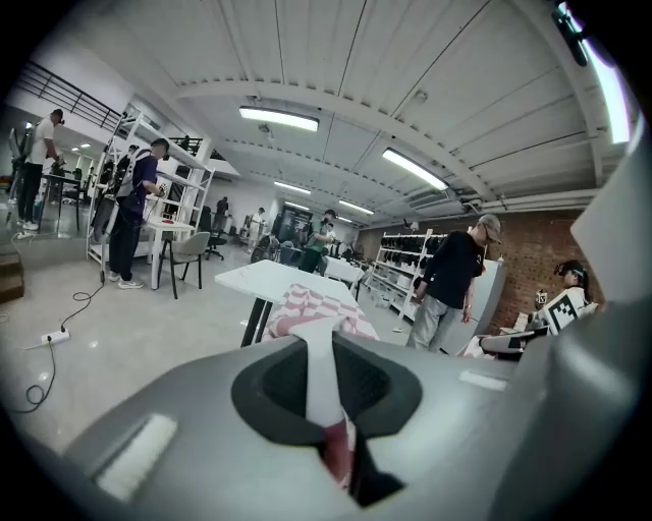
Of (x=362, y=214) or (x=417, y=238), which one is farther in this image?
(x=362, y=214)

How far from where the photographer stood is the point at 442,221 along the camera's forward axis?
3.285 meters

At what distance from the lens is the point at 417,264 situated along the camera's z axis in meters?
3.069

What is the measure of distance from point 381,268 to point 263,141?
4711mm

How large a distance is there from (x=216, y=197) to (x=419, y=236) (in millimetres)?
6558

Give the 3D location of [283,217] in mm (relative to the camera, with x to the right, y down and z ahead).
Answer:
(-1307, -1425, 5256)

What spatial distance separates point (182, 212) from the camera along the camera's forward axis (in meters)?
2.669

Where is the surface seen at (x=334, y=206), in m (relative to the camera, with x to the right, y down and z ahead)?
(0.488, -1.801, 5.193)

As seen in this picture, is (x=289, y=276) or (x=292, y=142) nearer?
(x=289, y=276)

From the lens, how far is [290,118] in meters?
1.628

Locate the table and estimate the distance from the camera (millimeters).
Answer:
(280, 278), 892 millimeters

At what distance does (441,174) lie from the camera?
87.14 inches

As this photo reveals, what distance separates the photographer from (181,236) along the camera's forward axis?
8.287ft

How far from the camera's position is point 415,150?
1.959 m

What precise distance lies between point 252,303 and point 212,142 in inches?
149.18

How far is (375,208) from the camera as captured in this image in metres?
4.954

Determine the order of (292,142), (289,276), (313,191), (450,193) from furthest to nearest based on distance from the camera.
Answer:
1. (313,191)
2. (292,142)
3. (450,193)
4. (289,276)

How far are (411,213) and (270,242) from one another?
442.0 cm
